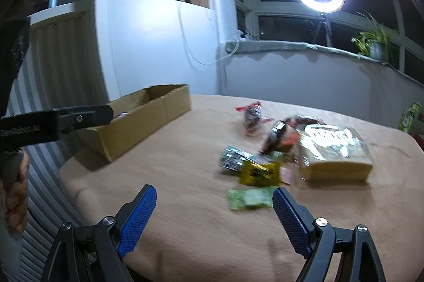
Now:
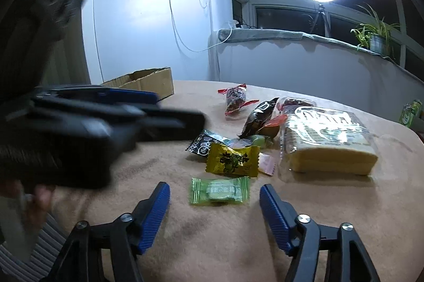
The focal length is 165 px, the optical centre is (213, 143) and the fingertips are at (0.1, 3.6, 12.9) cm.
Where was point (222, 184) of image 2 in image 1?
[254, 193]
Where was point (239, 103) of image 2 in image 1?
[257, 121]
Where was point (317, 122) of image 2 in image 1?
[324, 140]
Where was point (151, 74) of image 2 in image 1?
[172, 92]
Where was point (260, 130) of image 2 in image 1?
[277, 147]
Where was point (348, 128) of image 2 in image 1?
[349, 143]
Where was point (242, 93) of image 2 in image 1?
[259, 111]
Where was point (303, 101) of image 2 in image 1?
[311, 118]
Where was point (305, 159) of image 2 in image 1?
[316, 170]
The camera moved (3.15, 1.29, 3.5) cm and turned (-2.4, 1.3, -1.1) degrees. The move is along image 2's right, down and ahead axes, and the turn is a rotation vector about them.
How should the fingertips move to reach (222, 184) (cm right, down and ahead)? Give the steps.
In image 1: (254, 193)
Lens distortion: too large to triangulate
Depth ≈ 13.3 cm
Right of the camera = (x - centre x) · depth / focal length = (222 - 213) · 13.3 / 165 = 0.7 cm
Down from the camera = (y - centre y) · depth / focal length = (184 - 143) · 13.3 / 165 = 3.3 cm
From the fingertips = (right, down, depth) - fingertips = (0.7, 3.3, 13.3) - (0.1, 3.6, 12.9) = (0.6, -0.3, 0.4) cm
Between the fingers? yes
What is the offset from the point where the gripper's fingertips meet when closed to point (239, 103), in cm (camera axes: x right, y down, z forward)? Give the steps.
In image 1: (257, 121)
Lens distortion: small
Without the rotation = (257, 121) rotated by (2.4, -1.3, 1.1) degrees = (254, 115)
Parallax in x = 254 - 239 = 15 px
Pixels from centre = 254 - 213 = 41 px
Depth = (focal length · move right - pixels from centre · move ahead) / parallax = (165 · 3.15 - 41 · 3.5) / 15 = (519.75 - 143.5) / 15 = 376.25 / 15 = 25.1 cm
Right of the camera ≈ 4.2 cm
Down from the camera ≈ -6.4 cm
From the fingertips = (right, down, depth) - fingertips = (4.2, -6.4, 25.1) - (0.1, 3.6, 12.9) = (4.1, -10.0, 12.2) cm
Between the fingers? no
